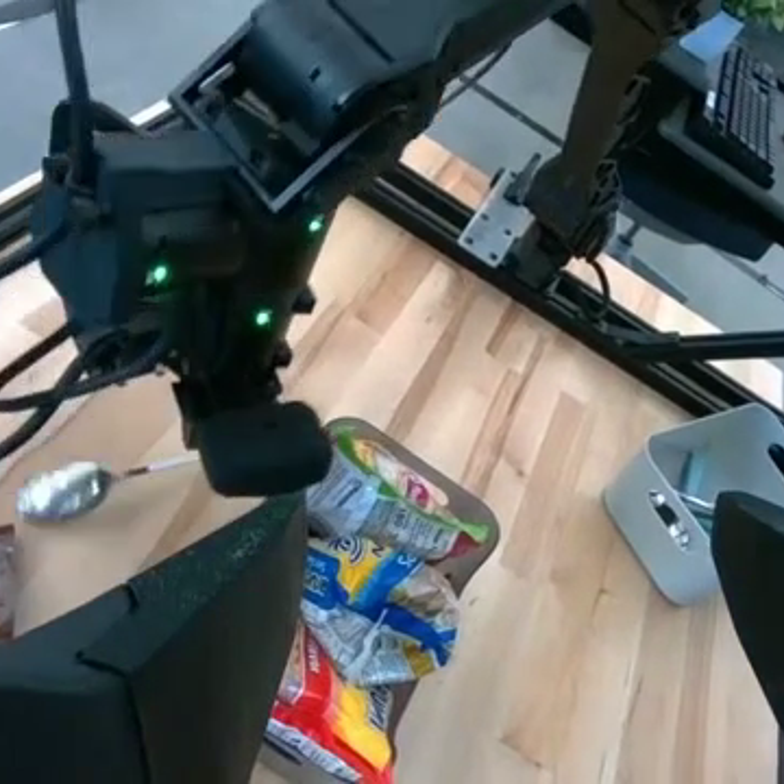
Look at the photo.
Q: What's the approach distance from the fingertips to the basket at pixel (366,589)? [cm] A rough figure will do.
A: 22
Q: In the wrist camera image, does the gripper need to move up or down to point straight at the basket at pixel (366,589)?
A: down
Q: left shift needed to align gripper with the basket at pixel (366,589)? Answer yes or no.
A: yes
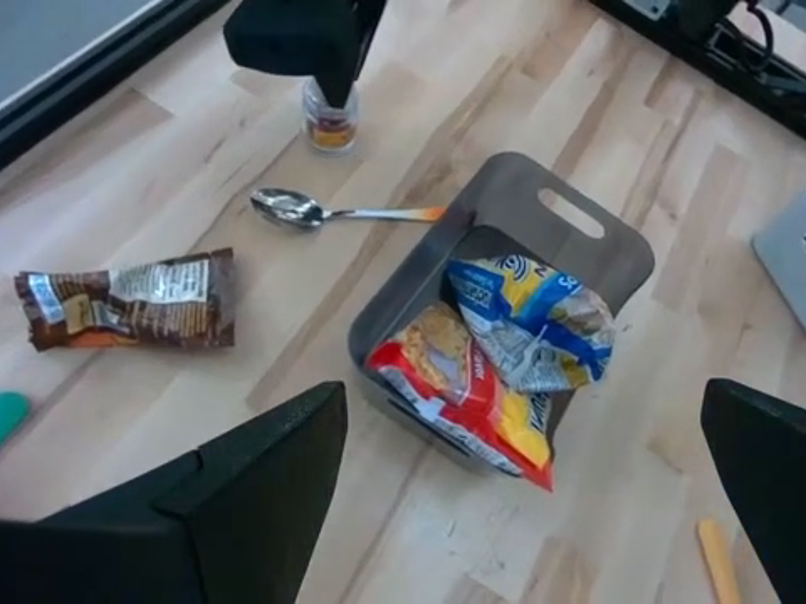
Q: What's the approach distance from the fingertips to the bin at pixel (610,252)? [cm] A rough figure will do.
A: 30
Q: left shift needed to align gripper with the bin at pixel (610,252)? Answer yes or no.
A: no
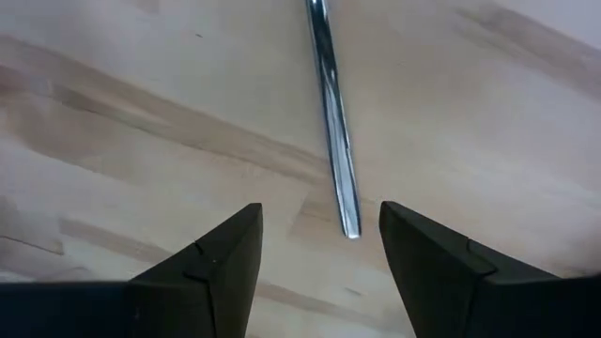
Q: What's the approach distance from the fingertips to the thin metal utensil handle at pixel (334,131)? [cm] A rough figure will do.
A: 3
